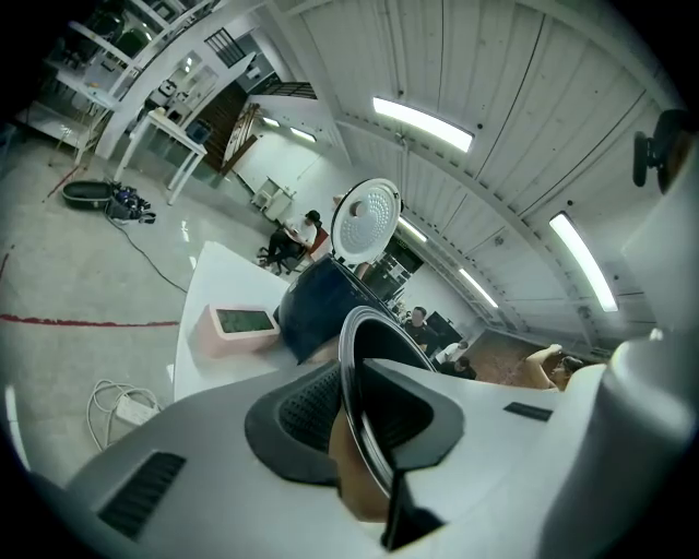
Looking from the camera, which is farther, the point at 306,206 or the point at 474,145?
the point at 306,206

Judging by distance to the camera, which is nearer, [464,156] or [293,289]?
[293,289]

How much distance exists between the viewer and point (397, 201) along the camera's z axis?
484 millimetres

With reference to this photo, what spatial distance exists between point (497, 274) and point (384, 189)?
374.3 centimetres

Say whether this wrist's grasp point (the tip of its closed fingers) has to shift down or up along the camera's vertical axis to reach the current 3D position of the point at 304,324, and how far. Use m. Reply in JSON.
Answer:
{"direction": "down", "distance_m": 0.034}

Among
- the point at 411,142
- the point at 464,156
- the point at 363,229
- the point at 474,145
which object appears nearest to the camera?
the point at 363,229

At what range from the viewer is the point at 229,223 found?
92.67 inches

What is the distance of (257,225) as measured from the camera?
3.095 m

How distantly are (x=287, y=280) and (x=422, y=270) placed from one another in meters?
3.911

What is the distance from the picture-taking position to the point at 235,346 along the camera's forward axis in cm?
20.8

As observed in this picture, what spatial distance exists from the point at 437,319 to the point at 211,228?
5.578 m

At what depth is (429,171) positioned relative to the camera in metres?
2.248

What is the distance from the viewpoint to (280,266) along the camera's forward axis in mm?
2405

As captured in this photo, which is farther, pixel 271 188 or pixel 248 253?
pixel 271 188

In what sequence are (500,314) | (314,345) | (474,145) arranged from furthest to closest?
1. (500,314)
2. (474,145)
3. (314,345)

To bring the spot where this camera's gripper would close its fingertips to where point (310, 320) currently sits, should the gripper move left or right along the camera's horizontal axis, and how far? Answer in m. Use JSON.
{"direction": "left", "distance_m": 0.083}

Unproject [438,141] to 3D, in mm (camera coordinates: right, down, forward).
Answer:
(1133, -1785, 1618)

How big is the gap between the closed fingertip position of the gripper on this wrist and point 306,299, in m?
0.220

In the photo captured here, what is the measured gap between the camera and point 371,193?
41.3 cm

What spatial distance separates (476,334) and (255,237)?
20.914 ft

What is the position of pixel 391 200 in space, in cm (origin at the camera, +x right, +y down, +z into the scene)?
(12.5, -24.3, 47.3)

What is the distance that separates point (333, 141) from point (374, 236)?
439.1 centimetres

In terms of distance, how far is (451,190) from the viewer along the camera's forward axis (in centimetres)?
221.0

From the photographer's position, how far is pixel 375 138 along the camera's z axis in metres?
2.193

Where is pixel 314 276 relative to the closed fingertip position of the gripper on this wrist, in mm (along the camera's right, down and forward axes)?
(-82, -58, 217)

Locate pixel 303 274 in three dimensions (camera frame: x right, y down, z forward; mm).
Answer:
(-106, -10, 357)

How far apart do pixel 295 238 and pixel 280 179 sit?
9.215ft
